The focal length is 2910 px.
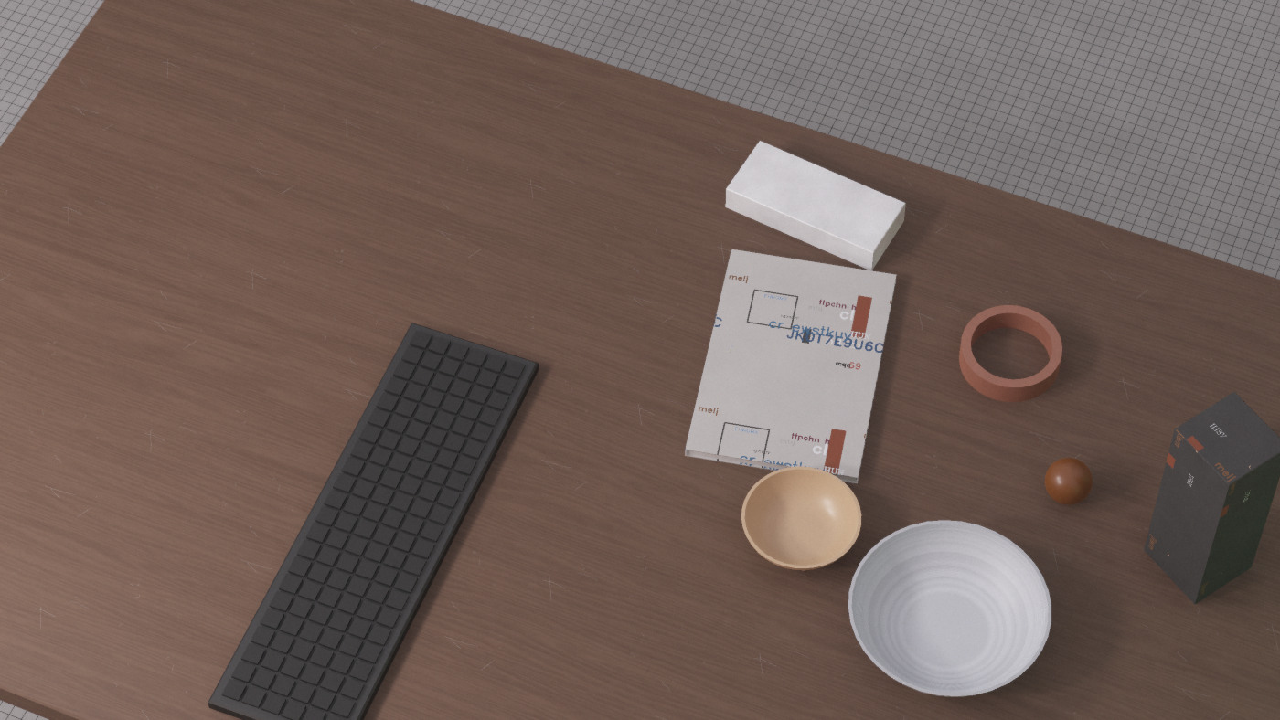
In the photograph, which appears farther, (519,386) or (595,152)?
(595,152)

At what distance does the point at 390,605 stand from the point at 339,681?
8.6 cm

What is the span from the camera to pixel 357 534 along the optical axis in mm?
2611

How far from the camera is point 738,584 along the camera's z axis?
2597 millimetres

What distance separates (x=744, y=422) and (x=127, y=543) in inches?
22.53

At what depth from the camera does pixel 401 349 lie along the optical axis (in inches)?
107.49

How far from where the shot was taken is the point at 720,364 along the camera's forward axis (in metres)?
2.720

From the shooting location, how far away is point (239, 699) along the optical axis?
2.518 metres

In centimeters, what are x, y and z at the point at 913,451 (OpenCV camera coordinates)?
(25.2, 8.4, 267.5)

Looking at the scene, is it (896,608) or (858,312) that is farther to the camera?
(858,312)

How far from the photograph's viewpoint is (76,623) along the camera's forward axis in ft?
8.467

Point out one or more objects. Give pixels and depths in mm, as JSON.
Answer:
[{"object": "ball", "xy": [1068, 481], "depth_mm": 2609}, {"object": "box", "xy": [816, 205], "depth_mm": 2803}]

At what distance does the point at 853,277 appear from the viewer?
109.31 inches

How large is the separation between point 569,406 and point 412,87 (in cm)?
42.2

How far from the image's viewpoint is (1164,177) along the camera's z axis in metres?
3.807

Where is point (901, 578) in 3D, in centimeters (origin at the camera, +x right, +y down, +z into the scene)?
(23.3, 19.4, 258.4)

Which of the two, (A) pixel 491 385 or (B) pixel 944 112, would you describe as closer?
(A) pixel 491 385

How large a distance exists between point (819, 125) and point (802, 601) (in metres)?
1.385
